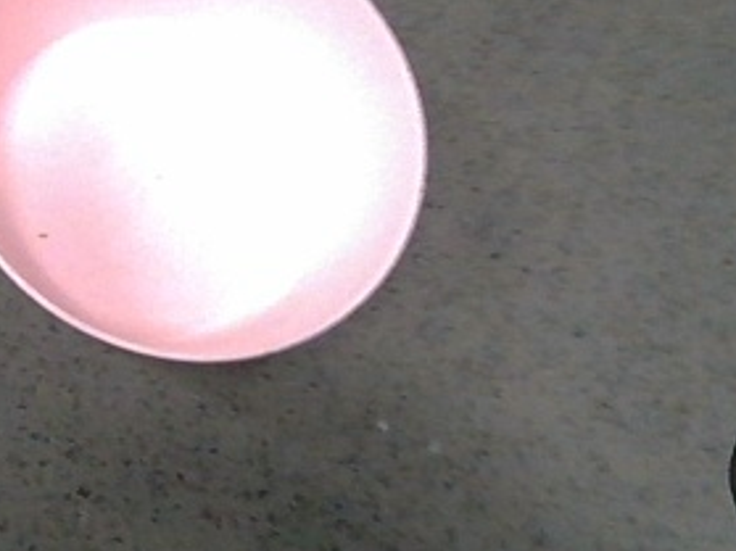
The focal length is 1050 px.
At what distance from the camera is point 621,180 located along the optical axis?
34.8 centimetres

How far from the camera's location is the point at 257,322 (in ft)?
0.912

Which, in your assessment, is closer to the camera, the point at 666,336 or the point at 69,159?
the point at 69,159

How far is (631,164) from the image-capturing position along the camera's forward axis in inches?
13.84

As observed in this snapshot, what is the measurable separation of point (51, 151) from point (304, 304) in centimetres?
8.0

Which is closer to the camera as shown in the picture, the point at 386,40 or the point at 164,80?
the point at 386,40

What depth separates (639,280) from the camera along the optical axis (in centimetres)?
33.9

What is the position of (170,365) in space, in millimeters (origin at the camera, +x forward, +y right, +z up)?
(275, -52, -24)

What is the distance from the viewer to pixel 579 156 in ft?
1.131

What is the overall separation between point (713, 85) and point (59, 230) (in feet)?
0.752

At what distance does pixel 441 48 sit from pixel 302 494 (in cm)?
14.8

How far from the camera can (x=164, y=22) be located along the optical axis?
290mm

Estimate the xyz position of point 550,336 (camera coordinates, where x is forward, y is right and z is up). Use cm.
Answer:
(32.2, 5.2, -1.7)

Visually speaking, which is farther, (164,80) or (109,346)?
(164,80)

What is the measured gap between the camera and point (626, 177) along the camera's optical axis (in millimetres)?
349

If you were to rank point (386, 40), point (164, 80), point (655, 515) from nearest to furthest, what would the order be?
1. point (386, 40)
2. point (164, 80)
3. point (655, 515)

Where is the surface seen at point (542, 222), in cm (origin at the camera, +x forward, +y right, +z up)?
(33.2, 5.2, 1.7)

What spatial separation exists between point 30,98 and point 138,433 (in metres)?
0.094

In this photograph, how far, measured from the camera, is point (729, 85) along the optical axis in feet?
1.239

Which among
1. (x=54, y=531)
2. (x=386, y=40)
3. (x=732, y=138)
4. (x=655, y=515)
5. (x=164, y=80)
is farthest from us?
(x=732, y=138)

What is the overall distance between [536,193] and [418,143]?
0.253 ft

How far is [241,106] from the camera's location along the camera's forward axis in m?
0.302

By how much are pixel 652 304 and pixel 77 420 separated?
17.8 cm
